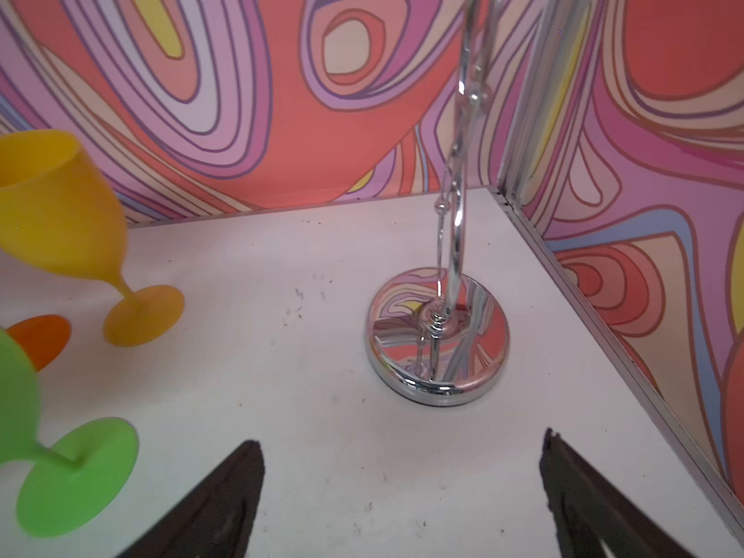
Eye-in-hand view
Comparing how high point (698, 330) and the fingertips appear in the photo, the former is higher.
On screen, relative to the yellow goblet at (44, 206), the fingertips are lower.
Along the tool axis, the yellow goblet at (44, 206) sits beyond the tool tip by 14.6 cm.
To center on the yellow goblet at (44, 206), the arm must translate left.
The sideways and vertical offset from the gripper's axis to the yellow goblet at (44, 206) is 23.0 cm left and 3.5 cm up.
